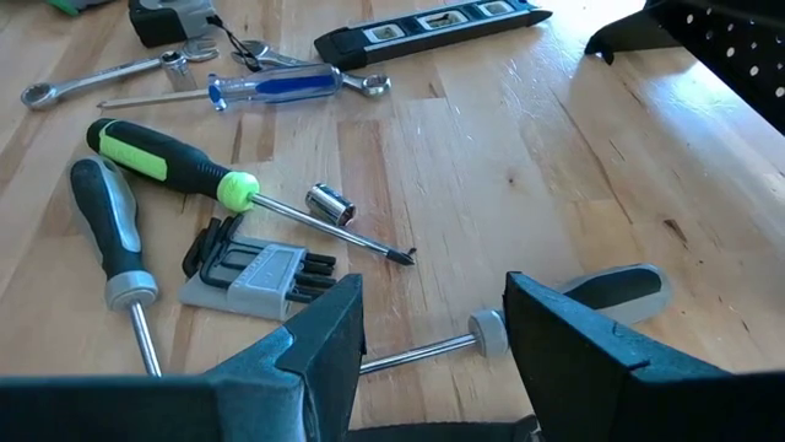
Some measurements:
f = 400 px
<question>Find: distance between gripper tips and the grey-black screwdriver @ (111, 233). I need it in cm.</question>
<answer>18.4 cm</answer>
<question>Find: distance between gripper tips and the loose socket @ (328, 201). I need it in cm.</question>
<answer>13.2 cm</answer>
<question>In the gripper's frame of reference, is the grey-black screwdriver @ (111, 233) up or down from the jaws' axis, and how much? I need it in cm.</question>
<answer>down by 2.1 cm</answer>
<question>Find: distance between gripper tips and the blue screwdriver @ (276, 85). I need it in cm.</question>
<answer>23.8 cm</answer>
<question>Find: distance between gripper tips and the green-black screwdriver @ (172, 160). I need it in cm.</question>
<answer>19.2 cm</answer>
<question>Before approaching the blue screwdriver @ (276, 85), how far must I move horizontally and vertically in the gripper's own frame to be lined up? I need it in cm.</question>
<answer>left by 10.1 cm and up by 4.7 cm</answer>
